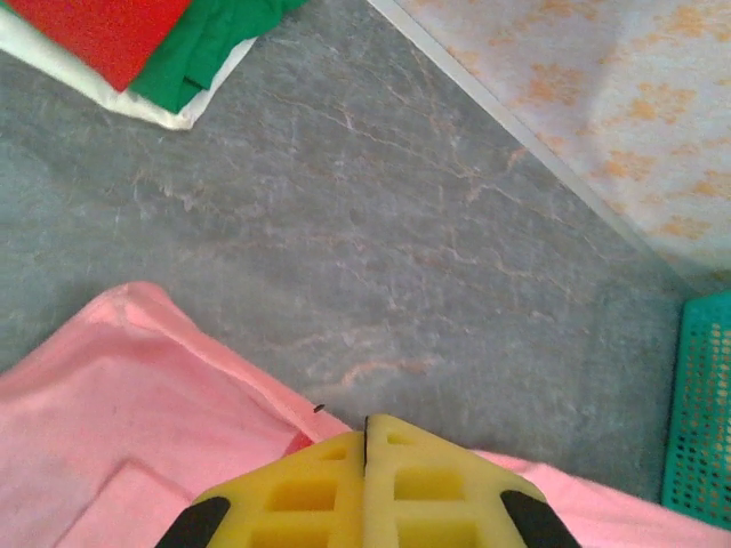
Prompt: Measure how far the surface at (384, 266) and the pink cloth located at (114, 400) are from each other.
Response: ~20.2cm.

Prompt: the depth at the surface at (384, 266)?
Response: ~35.1cm.

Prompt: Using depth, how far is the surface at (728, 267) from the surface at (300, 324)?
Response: ~61.6cm.

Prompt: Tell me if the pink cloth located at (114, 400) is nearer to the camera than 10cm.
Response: No.

